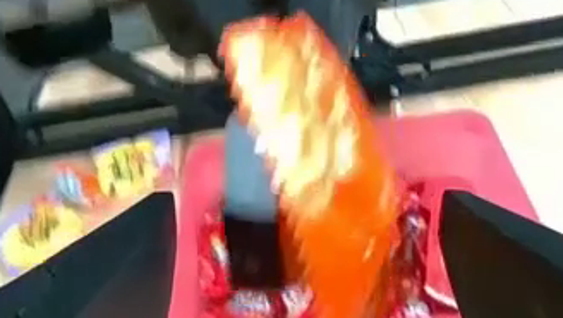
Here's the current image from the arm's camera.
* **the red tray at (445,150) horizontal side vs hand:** right
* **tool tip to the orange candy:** 24 mm
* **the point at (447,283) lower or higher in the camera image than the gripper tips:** lower
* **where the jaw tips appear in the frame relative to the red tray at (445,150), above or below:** below
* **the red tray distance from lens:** 480 mm
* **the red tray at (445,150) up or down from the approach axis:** down
